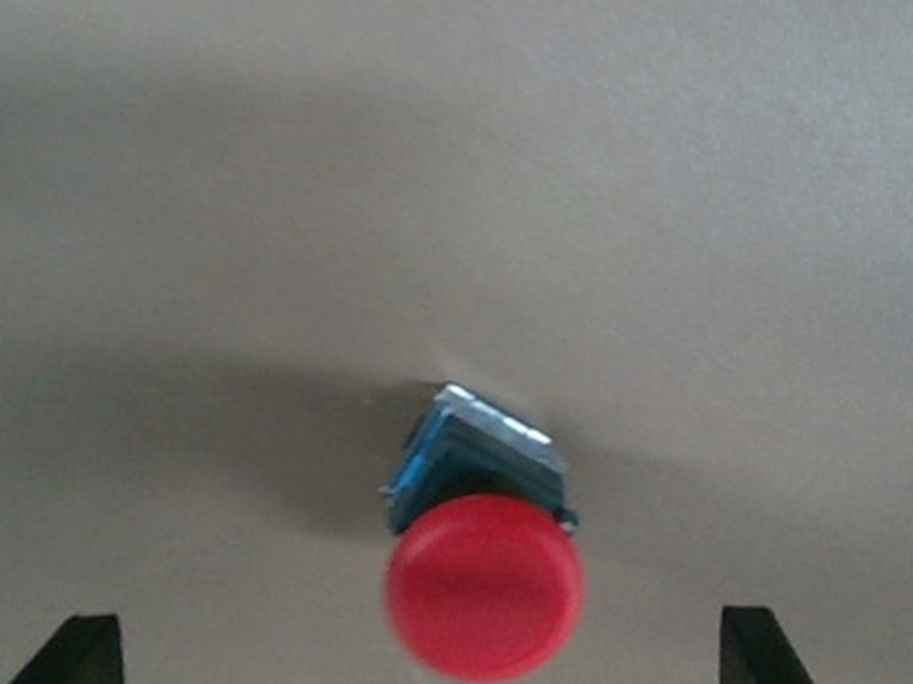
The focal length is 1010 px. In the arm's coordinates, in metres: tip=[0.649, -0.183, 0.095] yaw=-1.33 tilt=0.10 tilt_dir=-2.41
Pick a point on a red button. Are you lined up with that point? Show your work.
Red button: at (483, 586)
Where the gripper would land: (429, 554)
Gap right in the picture ≈ 0.010 m
Gap up in the picture ≈ -0.007 m
Picture right, in the arm's axes = (cos(yaw), sin(yaw)) = (cos(-1.33), sin(-1.33)) = (0.238, -0.971)
Picture up, in the arm's axes = (-sin(yaw), cos(yaw)) = (0.971, 0.238)
Move = gap right × picture right + gap up × picture up = 0.010 × (0.238, -0.971) + (-0.007) × (0.971, 0.238) = (-0.004, -0.011) m
New position = tip + move = (0.649, -0.183) + (-0.004, -0.011) = (0.645, -0.194) m
Length of the move = √((-0.004)² + (-0.011)²) = 0.012 m
Lined up (within 0.02 m)? 0.012 < 0.02, so yes
